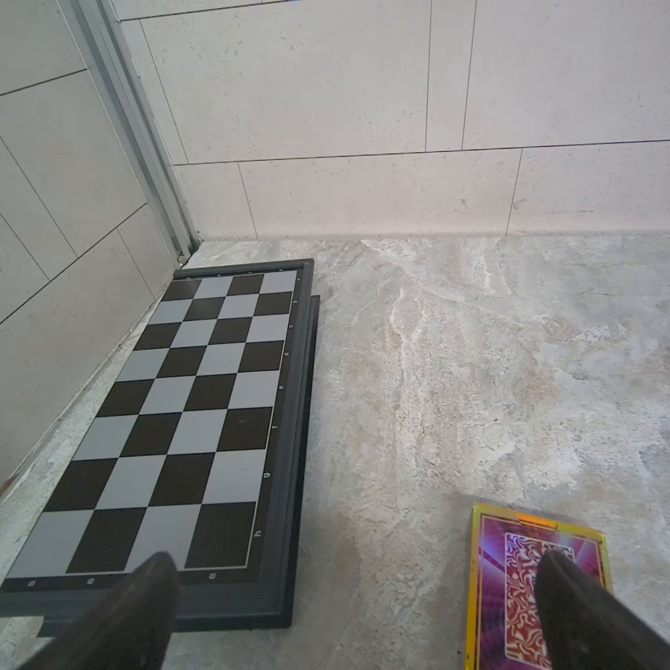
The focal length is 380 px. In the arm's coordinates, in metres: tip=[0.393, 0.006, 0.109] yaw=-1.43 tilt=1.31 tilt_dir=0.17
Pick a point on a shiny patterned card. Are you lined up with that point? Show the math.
Shiny patterned card: pixel (513, 538)
Going straight down, the gripper lands at: (384, 650)
Gap right in the picture ≈ 0.061 m
Gap up in the picture ≈ 0.034 m
Picture right, in the arm's axes = (cos(yaw), sin(yaw)) = (cos(-1.43), sin(-1.43)) = (0.140, -0.990)
Picture up, in the arm's axes = (-sin(yaw), cos(yaw)) = (0.990, 0.140)
Move = gap right * picture right + gap up * picture up = 0.061 * (0.140, -0.990) + 0.034 * (0.990, 0.140) = (0.042, -0.056) m
New position = tip + move = (0.393, 0.006) + (0.042, -0.056) = (0.435, -0.050) m
Distance to move = sqrt(0.042^2 + (-0.056)^2) = 0.070 m
Lined up (within 0.02 m)? 0.070 >= 0.02, so no
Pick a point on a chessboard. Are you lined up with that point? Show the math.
Chessboard: pixel (181, 478)
Going straight down, the gripper lands at: (384, 650)
Gap right in the picture ≈ -0.098 m
Gap up in the picture ≈ 0.061 m
Picture right, in the arm's axes = (cos(yaw), sin(yaw)) = (cos(-1.43), sin(-1.43)) = (0.140, -0.990)
Picture up, in the arm's axes = (-sin(yaw), cos(yaw)) = (0.990, 0.140)
Move = gap right * picture right + gap up * picture up = -0.098 * (0.140, -0.990) + 0.061 * (0.990, 0.140) = (0.047, 0.106) m
New position = tip + move = (0.393, 0.006) + (0.047, 0.106) = (0.440, 0.112) m
Distance to move = sqrt(0.047^2 + 0.106^2) = 0.116 m
Lined up (within 0.02 m)? 0.116 >= 0.02, so no
